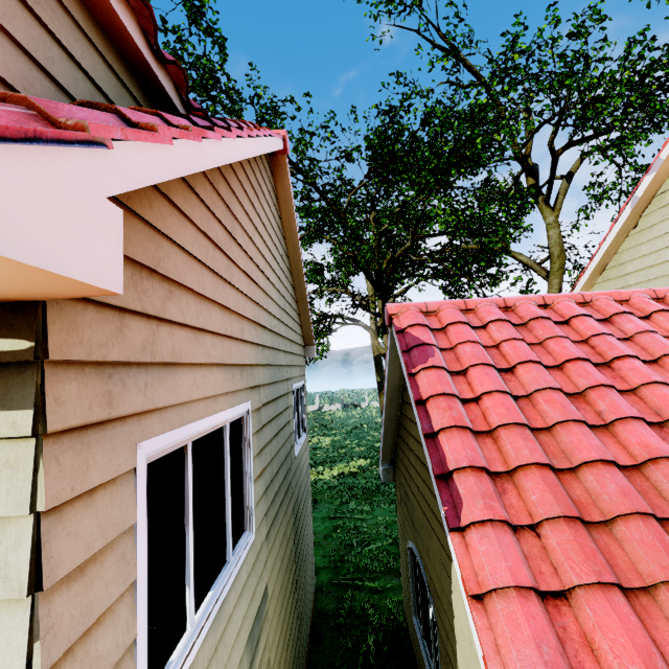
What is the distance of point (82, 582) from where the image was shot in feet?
4.10

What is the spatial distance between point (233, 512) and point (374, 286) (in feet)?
63.4

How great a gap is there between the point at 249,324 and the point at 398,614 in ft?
26.4

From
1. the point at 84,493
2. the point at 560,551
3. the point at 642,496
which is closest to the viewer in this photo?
the point at 84,493

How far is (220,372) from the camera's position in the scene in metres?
2.78

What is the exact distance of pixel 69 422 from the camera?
122 cm

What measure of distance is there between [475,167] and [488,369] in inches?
377

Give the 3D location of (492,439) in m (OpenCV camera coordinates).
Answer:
(1.51, 1.00, 3.19)

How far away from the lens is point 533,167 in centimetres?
1858

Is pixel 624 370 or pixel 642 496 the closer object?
pixel 642 496

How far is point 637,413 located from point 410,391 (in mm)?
2138

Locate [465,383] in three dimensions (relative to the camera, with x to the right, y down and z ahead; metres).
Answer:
(1.48, 0.55, 3.76)

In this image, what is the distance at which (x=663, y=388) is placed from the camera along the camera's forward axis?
136 inches

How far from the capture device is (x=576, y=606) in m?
2.17

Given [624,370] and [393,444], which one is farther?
[393,444]

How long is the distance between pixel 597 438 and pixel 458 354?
153 cm

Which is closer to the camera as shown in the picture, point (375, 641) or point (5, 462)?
point (5, 462)

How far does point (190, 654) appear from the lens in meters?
2.00

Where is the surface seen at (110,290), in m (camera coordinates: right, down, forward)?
(-0.72, -0.14, 1.08)

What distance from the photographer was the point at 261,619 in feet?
11.6

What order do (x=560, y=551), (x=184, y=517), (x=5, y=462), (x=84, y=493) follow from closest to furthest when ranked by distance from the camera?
(x=5, y=462)
(x=84, y=493)
(x=184, y=517)
(x=560, y=551)

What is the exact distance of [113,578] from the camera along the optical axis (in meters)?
1.40

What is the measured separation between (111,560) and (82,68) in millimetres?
2710
